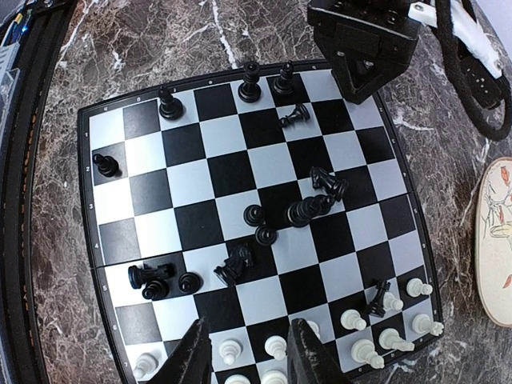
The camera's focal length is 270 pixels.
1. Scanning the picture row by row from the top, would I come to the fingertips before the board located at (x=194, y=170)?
no
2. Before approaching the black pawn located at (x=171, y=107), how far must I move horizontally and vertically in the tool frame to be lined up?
6.1 cm left; 6.0 cm up
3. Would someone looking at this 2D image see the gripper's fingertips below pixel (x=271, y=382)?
no
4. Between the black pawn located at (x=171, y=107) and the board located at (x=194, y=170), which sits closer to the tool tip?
the board
